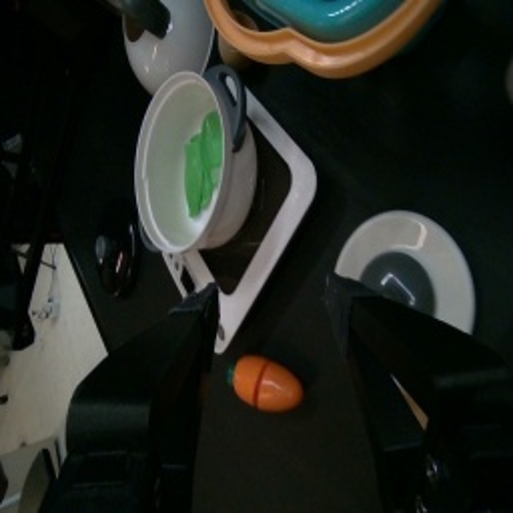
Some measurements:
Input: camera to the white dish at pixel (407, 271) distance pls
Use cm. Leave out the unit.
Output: 23.0
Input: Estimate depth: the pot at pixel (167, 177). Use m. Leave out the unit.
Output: 0.319
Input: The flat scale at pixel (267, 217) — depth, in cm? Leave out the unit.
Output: 27.6
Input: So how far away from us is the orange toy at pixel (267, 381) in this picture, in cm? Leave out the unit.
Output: 27.5
